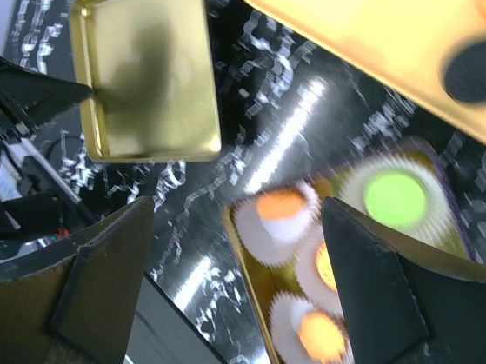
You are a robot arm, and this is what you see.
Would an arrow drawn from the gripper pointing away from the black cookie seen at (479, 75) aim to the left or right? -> left
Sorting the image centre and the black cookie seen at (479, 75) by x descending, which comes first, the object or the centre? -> the object
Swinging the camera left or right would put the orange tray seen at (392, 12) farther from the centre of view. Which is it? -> left
